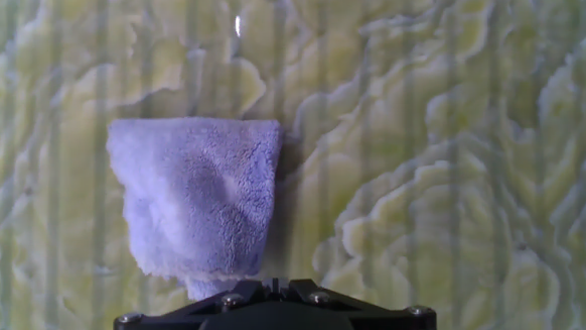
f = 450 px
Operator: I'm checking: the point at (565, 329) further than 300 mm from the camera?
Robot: yes
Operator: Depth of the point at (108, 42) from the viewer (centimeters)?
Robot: 40.8 cm
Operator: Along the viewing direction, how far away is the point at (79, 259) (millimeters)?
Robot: 401 mm
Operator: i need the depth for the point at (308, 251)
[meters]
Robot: 0.412 m
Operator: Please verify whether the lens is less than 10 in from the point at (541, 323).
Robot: no
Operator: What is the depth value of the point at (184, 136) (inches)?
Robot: 14.8 in
